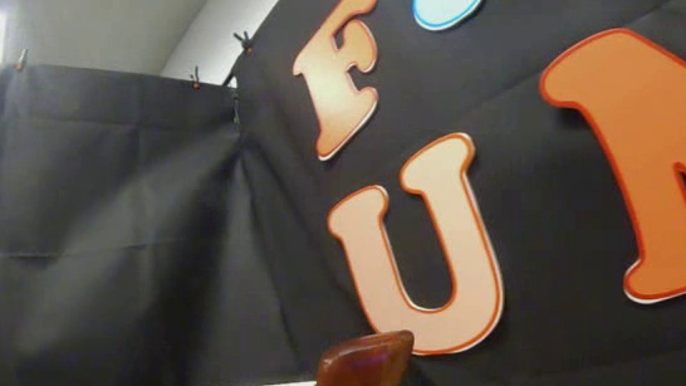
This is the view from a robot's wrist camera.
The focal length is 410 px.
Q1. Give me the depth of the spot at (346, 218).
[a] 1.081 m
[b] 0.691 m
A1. b

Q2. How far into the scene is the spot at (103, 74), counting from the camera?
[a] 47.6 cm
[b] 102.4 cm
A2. b

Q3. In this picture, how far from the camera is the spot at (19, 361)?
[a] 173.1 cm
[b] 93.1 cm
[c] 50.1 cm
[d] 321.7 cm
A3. c

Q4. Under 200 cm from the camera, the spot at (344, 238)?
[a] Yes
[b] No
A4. a

